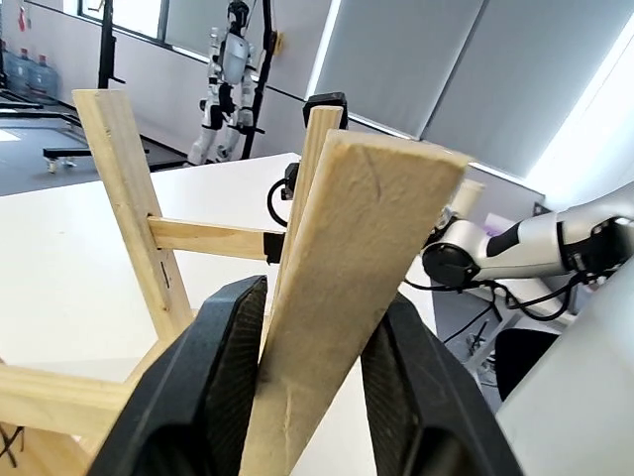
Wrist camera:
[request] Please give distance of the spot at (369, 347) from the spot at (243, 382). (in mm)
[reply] Just about 33 millimeters.
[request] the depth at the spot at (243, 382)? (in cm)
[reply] It's 7.1 centimeters away.
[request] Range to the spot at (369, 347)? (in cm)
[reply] Somewhere near 7.8 centimeters.
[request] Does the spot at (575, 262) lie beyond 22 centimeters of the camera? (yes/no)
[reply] Yes.
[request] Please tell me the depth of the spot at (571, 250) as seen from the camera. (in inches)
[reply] 14.0 inches or so.
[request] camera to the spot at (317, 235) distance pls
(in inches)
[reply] It's about 2.5 inches away.
